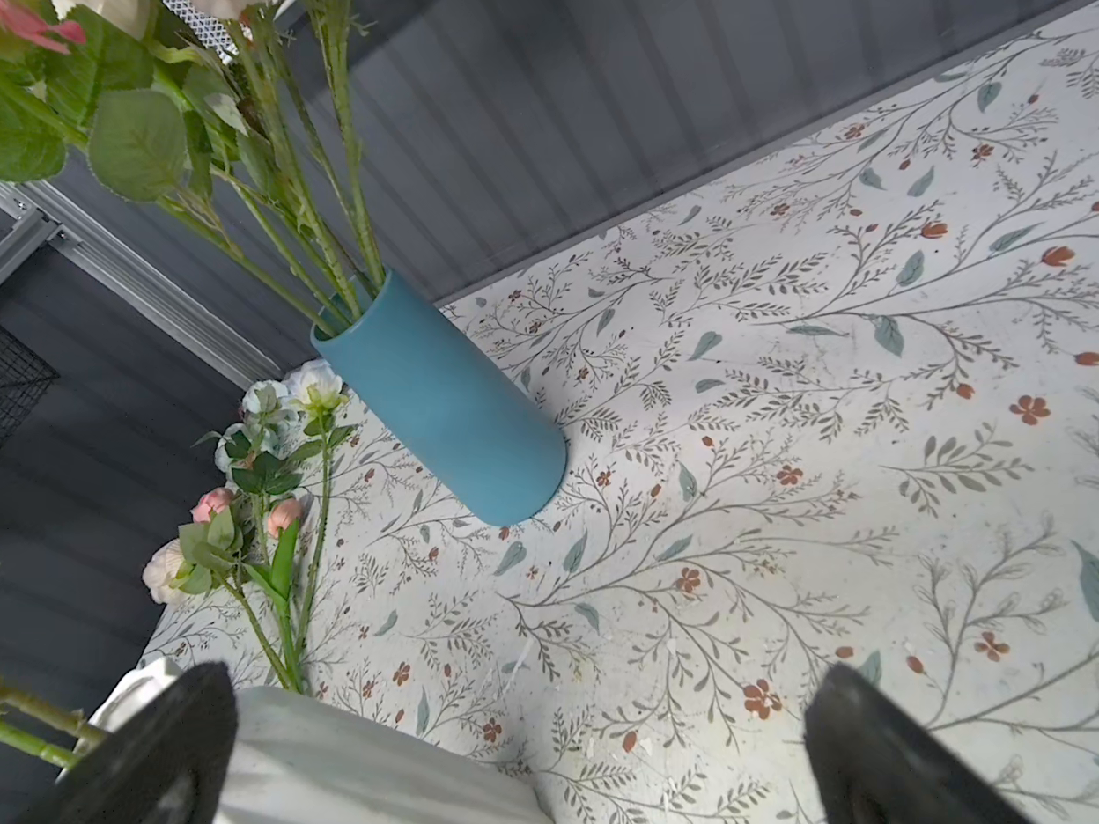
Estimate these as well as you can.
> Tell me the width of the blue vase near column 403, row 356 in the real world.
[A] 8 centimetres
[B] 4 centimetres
A
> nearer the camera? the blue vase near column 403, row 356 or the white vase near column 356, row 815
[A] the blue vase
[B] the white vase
B
